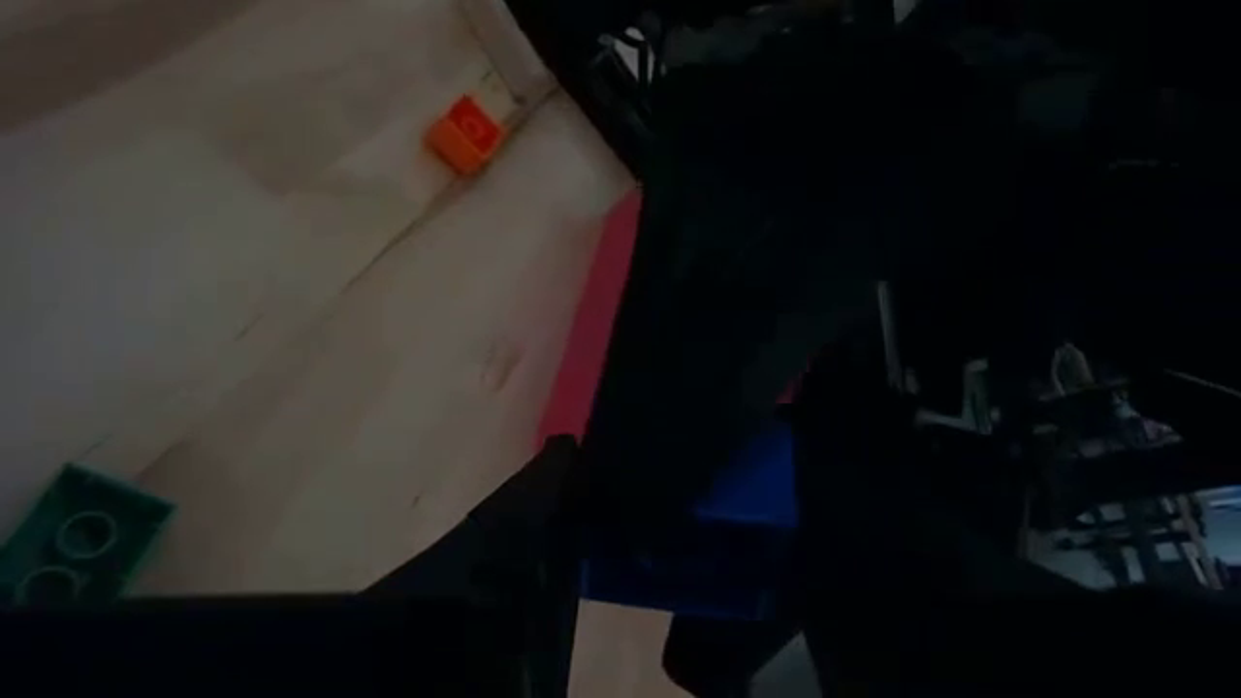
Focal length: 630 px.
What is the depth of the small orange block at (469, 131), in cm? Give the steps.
Actual span ≈ 3.8 cm
Edges: (444, 160), (486, 114)
Span in pixels = √((486 - 444)² + (160 - 114)²) = 62 px
Distance = focal length × actual span / span in pixels = 630 × 3.8 / 62 = 38.6 cm
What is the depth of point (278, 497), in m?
0.241
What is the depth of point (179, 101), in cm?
26.2
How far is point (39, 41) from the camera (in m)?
0.232
